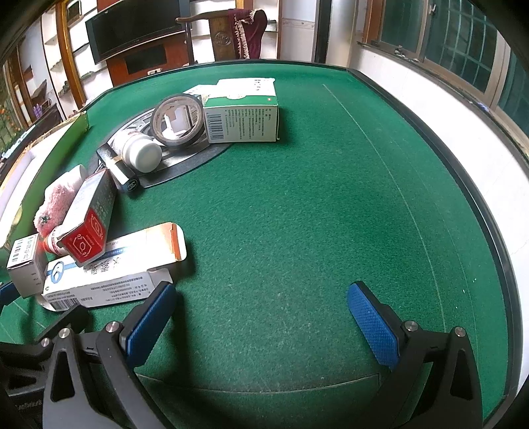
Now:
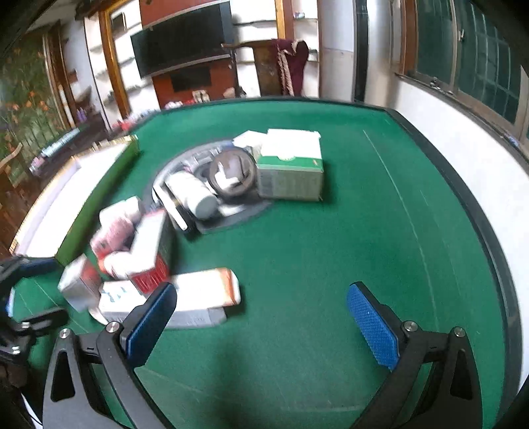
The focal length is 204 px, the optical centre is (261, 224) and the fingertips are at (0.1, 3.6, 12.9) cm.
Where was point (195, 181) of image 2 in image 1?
[138, 134]
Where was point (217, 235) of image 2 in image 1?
[162, 187]
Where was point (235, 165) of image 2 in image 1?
[182, 114]
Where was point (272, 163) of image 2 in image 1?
[221, 104]
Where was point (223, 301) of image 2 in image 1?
[166, 261]
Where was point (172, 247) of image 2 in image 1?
[112, 207]
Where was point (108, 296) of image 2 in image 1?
[51, 276]
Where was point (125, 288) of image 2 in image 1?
[65, 262]
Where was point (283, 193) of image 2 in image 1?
[235, 136]
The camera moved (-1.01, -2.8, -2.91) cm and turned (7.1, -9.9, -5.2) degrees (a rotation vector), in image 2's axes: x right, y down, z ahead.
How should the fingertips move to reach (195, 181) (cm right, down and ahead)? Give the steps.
Match in image 1: (138, 134)
Lens distortion: too large to triangulate
Depth ≈ 21.5 cm
Right of the camera ≈ -7.4 cm
Down from the camera ≈ -4.7 cm
Offset = (right, down, depth) - fingertips = (-7.4, -4.7, 21.5) - (0.1, 3.6, 12.9) = (-7.5, -8.3, 8.6) cm
Between the fingers? no
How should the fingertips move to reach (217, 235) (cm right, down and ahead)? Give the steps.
Match in image 1: (162, 187)
Lens distortion: too large to triangulate
Depth ≈ 20.8 cm
Right of the camera = (x - centre x) · depth / focal length = (217 - 261) · 20.8 / 204 = -4.5 cm
Down from the camera = (y - centre y) · depth / focal length = (235 - 224) · 20.8 / 204 = 1.1 cm
Offset = (right, down, depth) - fingertips = (-4.5, 1.1, 20.8) - (0.1, 3.6, 12.9) = (-4.6, -2.5, 7.9) cm
Between the fingers? no
